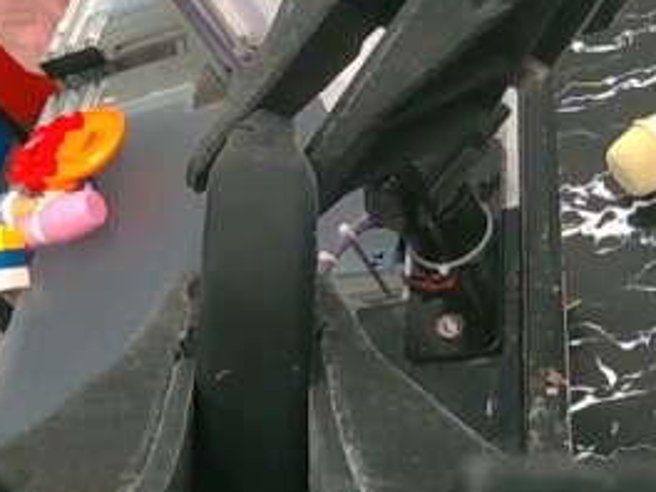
**Seen from the camera, which is farther off, point (555, 21) or point (108, 118)?**
point (108, 118)

**Seen from the camera, which is farther off, point (560, 284) or point (552, 50)?**
point (560, 284)

**Seen from the camera, which is farther off, point (344, 488) or point (192, 244)?**
point (192, 244)

**What is the distance between the camera and point (100, 60)? A rough figure will do.**
about 46 inches

**For the log: distance between point (192, 244) and point (555, 21)? A rough figure will do.**
about 26 inches

